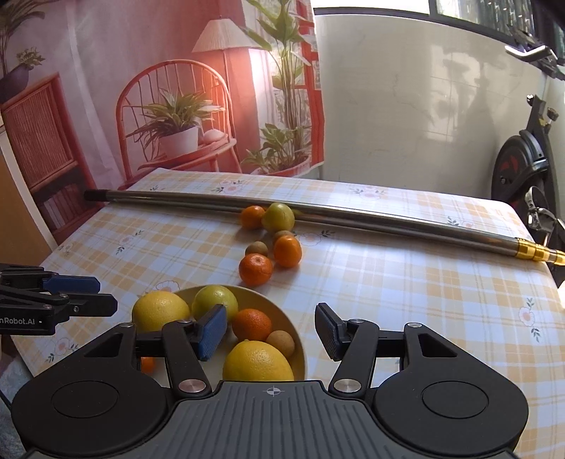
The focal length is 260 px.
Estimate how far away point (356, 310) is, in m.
0.268
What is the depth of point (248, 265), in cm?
30.2
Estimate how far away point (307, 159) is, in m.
1.194
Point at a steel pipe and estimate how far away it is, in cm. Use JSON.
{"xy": [487, 244], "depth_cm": 28.6}
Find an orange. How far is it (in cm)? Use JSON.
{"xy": [256, 268], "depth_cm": 30.0}
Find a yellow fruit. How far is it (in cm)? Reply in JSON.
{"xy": [254, 361], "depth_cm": 18.2}
